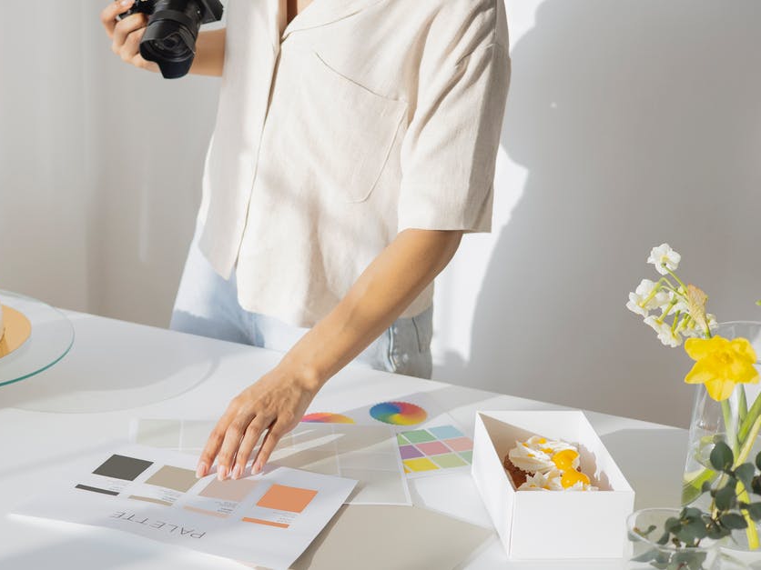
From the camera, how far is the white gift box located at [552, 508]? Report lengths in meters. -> ~1.57 m
